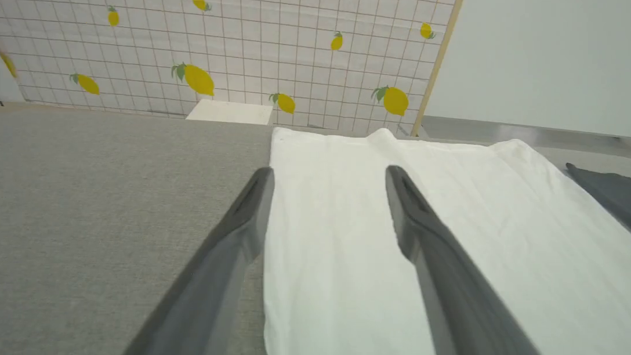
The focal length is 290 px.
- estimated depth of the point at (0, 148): 28.4 cm
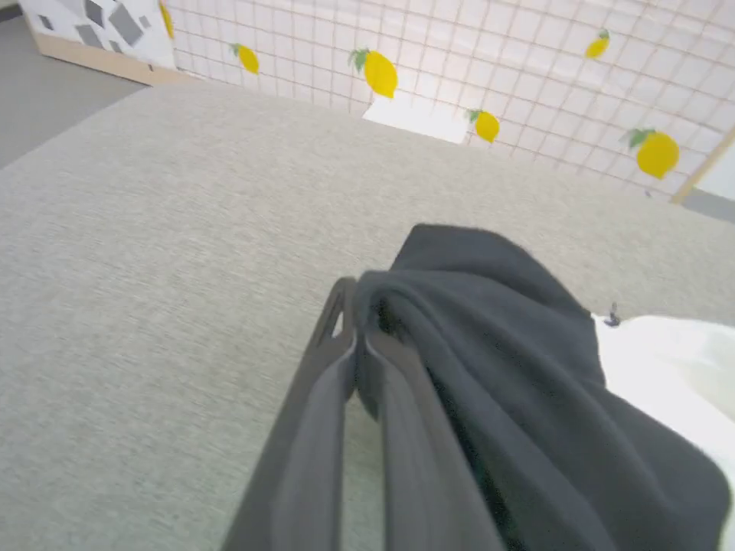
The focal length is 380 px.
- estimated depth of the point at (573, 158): 78.4 cm
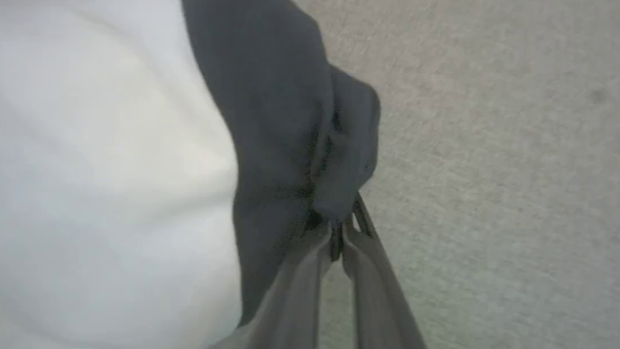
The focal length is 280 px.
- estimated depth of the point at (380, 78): 12.9 cm
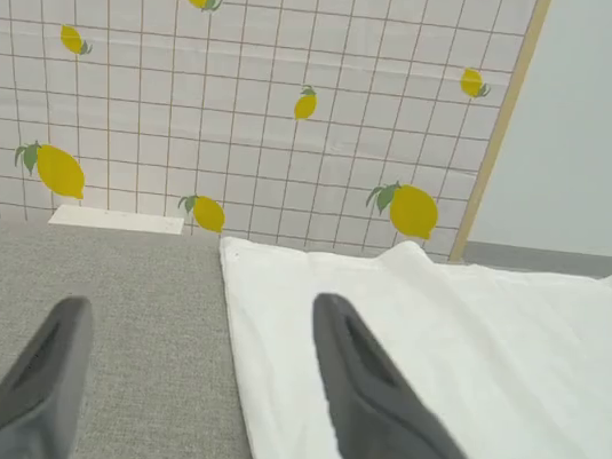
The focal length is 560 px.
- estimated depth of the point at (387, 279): 41.0 cm
